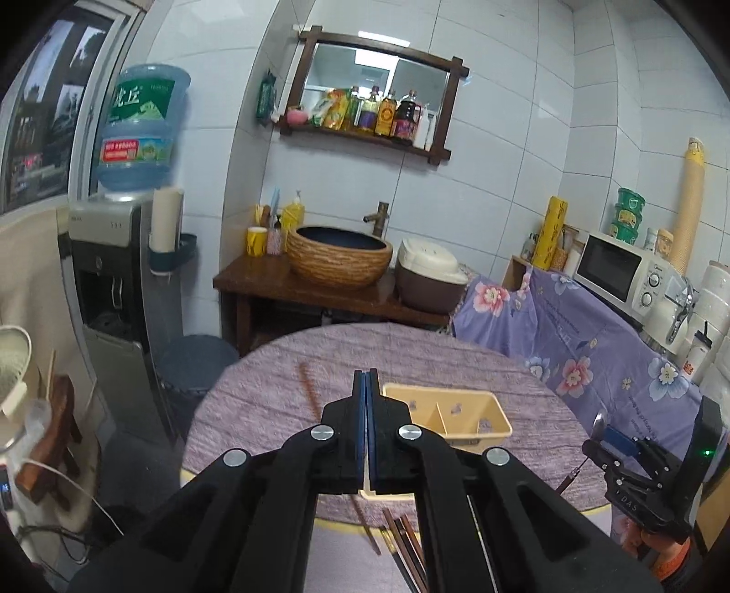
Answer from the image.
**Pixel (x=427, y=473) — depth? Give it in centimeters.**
6 centimeters

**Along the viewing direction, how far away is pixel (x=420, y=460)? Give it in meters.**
0.07 meters

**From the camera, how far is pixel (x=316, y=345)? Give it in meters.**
0.59 meters

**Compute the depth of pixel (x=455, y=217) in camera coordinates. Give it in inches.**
48 inches

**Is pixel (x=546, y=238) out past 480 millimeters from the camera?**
yes

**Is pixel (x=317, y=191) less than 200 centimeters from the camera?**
yes

